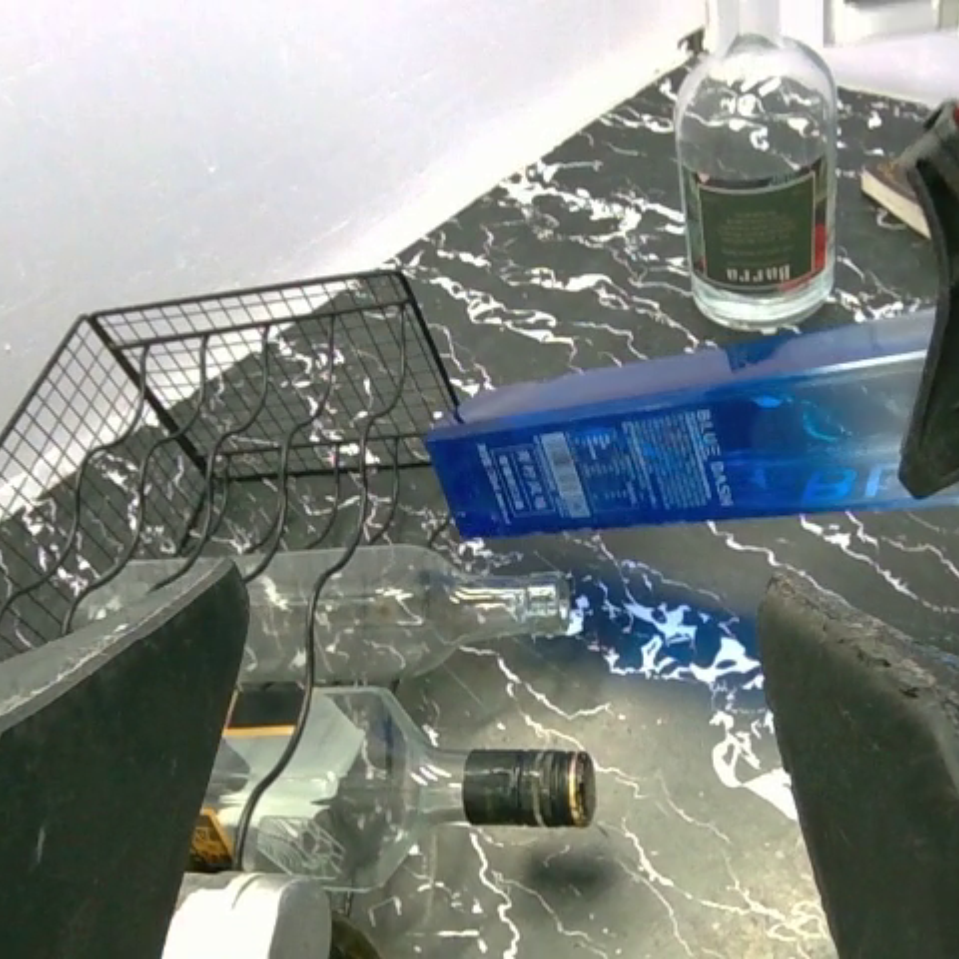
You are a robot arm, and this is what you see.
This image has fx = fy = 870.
**Question:** After turning the picture upside down, would the dark bottle cap located at (526, 784) end up nearer the top edge than the wine bottle located at (402, 608)?
**Answer:** yes

**Question:** If you rotated this photo by 180 degrees, would the dark bottle cap located at (526, 784) be the higher of the two, compared with the wine bottle located at (402, 608)?
**Answer:** yes

